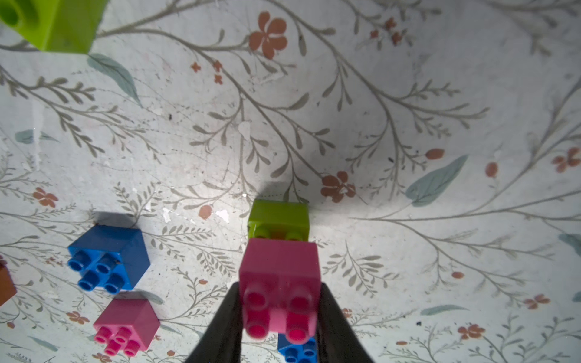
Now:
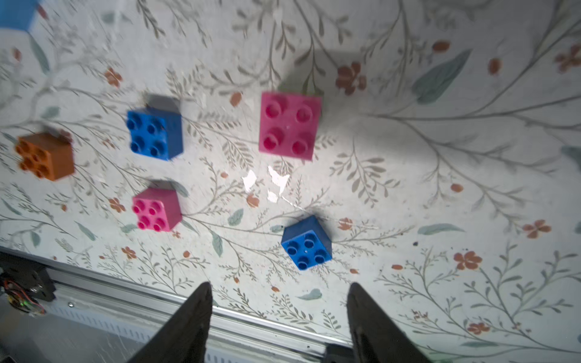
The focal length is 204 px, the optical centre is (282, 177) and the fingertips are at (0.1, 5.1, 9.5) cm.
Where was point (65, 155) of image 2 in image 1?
[4, 279]
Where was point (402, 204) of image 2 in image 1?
[402, 292]
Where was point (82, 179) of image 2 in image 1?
[28, 297]
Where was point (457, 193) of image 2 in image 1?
[458, 279]
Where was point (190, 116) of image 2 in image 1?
[152, 231]
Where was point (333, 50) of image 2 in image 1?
[315, 161]
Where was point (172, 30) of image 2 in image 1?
[112, 147]
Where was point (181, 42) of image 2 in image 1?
[128, 159]
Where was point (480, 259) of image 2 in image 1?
[483, 329]
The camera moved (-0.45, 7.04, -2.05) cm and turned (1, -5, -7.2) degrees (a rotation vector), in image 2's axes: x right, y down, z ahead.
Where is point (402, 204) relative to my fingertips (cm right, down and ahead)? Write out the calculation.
Same point in image 1: (402, 292)
Lens distortion: small
Corrected for the turn = (402, 292) rotated by (-1, 5, 7.2) degrees = (412, 320)
Disparity in y = 320 - 204 = 116 px
Pixels from centre = 320 - 177 = 143 px
Depth = (focal length · move down - pixels from centre · move ahead) / disparity = (204 · 7.04 - 143 · (-2.05)) / 116 = (1436.16 - (-293.15)) / 116 = 1729.31 / 116 = 14.9 cm
Right of the camera ≈ 8.8 cm
Down from the camera ≈ 1.8 cm
From the fingertips = (right, down, depth) - fingertips = (8.8, 1.8, 14.9) - (0.1, 5.1, 9.5) = (8.7, -3.3, 5.4) cm
If I closed now, would that point be between the fingertips? no
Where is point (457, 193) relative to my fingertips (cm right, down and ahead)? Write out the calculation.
Same point in image 1: (458, 279)
Lens distortion: small
Corrected for the turn = (458, 279) rotated by (-1, 5, 7.2) degrees = (477, 317)
Disparity in y = 317 - 193 = 124 px
Pixels from centre = 317 - 177 = 140 px
Depth = (focal length · move down - pixels from centre · move ahead) / disparity = (204 · 7.04 - 140 · (-2.05)) / 124 = (1436.16 - (-287)) / 124 = 1723.16 / 124 = 13.9 cm
Right of the camera = (x - centre x) · depth / focal length = (457 - 282) · 13.9 / 204 = 11.9 cm
Down from the camera = (y - centre y) · depth / focal length = (193 - 177) · 13.9 / 204 = 1.1 cm
From the fingertips = (right, down, depth) - fingertips = (11.9, 1.1, 13.9) - (0.1, 5.1, 9.5) = (11.8, -4.0, 4.4) cm
If I closed now, would that point be between the fingertips? no
